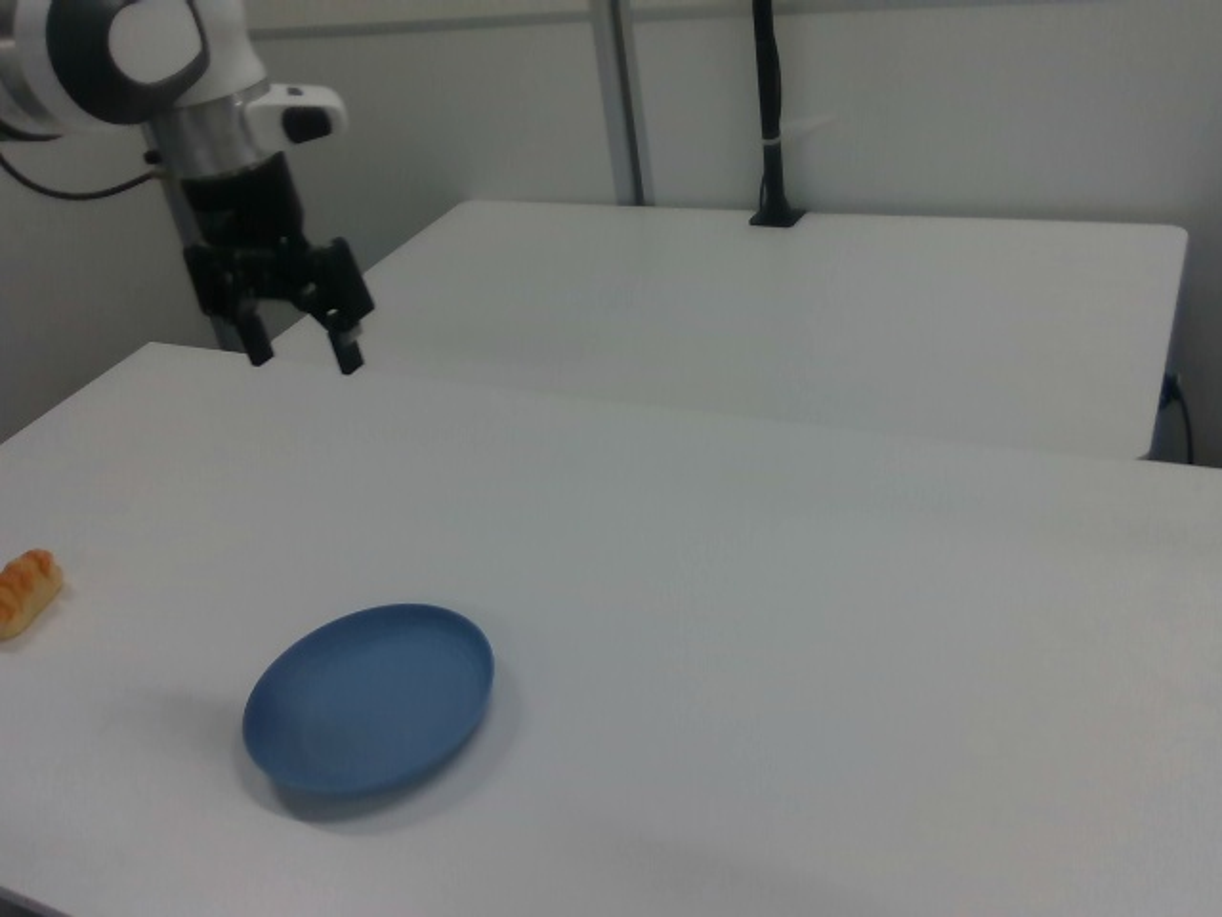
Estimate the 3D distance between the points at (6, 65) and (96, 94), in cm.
5.2
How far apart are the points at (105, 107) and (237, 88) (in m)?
0.114
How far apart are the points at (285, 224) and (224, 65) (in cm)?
11.4
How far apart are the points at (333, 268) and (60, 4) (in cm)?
23.9
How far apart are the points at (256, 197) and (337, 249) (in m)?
0.064
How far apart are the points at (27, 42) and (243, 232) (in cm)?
18.9
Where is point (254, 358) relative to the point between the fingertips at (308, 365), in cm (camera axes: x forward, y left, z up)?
0.9, 4.5, 0.7
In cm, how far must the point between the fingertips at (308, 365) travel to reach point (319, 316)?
6.9
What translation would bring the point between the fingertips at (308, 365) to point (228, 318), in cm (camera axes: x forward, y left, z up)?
-0.9, 6.0, 3.6
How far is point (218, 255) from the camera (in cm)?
86.6
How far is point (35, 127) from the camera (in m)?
0.700
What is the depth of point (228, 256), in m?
0.862
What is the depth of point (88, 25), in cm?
65.3
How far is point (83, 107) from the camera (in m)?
0.671
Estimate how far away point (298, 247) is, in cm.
83.7
